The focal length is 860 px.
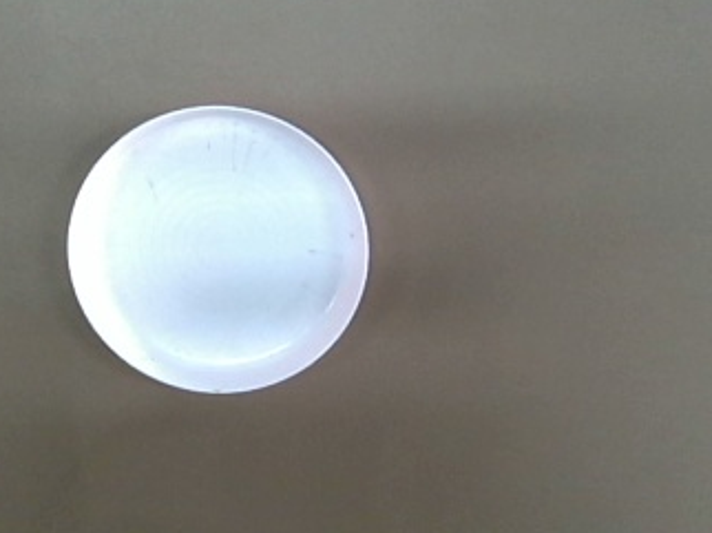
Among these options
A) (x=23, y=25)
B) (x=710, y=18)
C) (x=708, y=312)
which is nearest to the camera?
(x=23, y=25)

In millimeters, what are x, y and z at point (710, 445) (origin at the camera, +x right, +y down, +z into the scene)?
(248, 126, 620)

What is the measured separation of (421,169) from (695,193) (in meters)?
0.18

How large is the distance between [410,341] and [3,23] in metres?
0.32

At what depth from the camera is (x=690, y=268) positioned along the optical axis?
0.58 meters

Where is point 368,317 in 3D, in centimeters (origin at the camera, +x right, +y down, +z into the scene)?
(0.7, 3.3, 56.5)

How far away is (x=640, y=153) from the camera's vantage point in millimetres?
551

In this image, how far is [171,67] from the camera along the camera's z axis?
50.5 centimetres

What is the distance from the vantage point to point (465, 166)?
0.54 meters

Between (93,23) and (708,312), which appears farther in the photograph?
(708,312)

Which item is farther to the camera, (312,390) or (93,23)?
(312,390)

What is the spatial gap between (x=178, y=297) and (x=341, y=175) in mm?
133

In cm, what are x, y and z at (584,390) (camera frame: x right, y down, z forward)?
(15.5, 8.4, 59.7)

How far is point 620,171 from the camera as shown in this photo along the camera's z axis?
21.77 inches

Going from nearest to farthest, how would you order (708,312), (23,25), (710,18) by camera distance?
(23,25) < (710,18) < (708,312)

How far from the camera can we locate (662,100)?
1.779ft

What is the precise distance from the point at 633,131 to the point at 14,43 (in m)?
0.38

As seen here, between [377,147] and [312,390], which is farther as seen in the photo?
[312,390]

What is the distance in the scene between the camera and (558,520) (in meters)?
0.63

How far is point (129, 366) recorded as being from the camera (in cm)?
56.0

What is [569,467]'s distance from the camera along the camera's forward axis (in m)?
0.61

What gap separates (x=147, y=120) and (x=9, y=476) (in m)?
0.27

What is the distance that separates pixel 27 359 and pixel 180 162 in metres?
0.17
